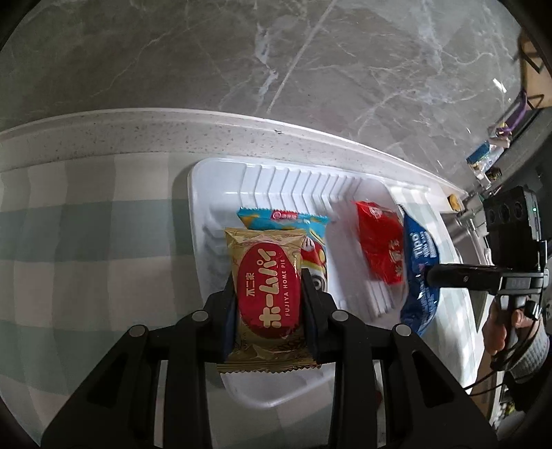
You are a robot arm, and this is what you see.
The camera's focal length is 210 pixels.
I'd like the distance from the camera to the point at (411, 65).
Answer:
0.145 m
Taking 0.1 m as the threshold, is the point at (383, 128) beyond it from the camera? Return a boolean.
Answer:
true
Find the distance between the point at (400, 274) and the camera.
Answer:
0.195 m
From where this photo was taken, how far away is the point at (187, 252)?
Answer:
0.157 m
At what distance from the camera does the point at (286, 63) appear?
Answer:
0.140 m
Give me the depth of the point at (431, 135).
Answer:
0.273 m
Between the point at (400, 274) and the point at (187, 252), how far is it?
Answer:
0.211 m
